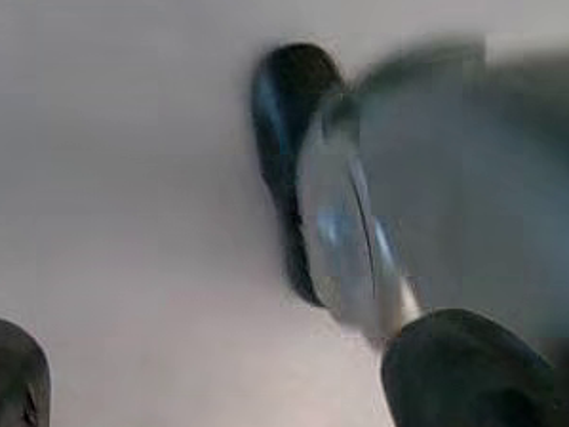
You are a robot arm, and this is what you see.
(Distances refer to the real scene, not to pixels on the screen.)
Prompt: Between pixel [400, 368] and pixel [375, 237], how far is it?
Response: Approximately 12.3 centimeters.

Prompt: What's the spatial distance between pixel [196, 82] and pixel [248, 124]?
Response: Approximately 4.9 centimeters.

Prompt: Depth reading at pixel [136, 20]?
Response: Approximately 57.0 centimeters.

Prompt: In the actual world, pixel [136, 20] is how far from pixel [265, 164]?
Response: Approximately 14.0 centimeters.

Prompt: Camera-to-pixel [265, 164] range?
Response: Approximately 58.3 centimeters.

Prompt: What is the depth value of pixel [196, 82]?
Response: Approximately 58.3 centimeters.

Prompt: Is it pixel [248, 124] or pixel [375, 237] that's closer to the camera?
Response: Pixel [375, 237].

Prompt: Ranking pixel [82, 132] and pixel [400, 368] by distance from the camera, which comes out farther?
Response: Pixel [82, 132].

